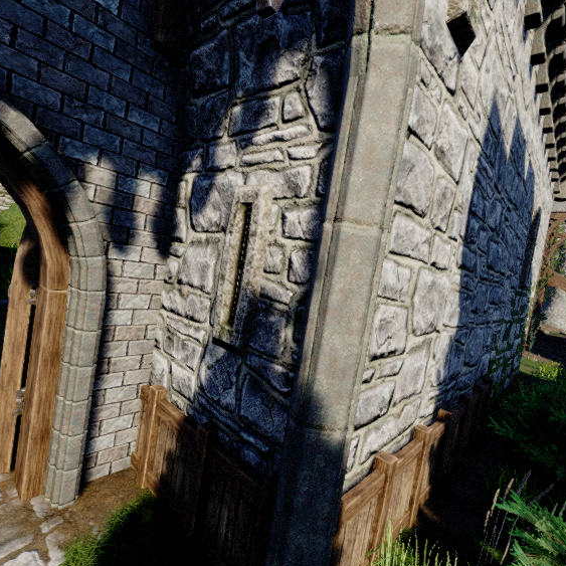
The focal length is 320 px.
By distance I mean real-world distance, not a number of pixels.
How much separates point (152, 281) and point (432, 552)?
4.34 meters

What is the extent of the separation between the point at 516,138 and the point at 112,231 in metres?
6.87

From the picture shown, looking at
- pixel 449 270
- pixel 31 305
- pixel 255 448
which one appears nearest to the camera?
pixel 255 448

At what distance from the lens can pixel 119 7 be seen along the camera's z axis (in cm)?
320

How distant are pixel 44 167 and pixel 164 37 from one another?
5.87 feet

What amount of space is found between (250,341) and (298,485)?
1.16m

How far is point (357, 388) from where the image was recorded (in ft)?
7.13

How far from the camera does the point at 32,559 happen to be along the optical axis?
279 cm

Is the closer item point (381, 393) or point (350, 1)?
point (350, 1)

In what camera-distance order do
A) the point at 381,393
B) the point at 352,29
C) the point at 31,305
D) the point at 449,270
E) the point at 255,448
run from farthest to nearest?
the point at 449,270 → the point at 31,305 → the point at 381,393 → the point at 255,448 → the point at 352,29

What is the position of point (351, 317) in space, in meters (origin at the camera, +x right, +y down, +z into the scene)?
(0.44, 0.22, 2.05)

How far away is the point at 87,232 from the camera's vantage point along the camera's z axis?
122 inches

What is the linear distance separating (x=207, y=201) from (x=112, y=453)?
3171mm

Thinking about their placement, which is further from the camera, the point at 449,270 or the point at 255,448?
the point at 449,270

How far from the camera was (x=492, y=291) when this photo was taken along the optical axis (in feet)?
20.8

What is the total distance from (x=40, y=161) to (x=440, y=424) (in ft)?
17.2

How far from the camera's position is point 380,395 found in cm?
304

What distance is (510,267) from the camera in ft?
24.6

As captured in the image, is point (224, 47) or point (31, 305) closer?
point (224, 47)

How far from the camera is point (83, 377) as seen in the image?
327cm

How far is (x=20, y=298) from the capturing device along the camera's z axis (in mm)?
3495

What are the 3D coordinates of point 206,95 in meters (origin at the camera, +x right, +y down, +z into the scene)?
(-0.83, -2.05, 3.51)

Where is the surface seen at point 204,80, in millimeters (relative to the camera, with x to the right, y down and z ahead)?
(-850, -2202, 3513)
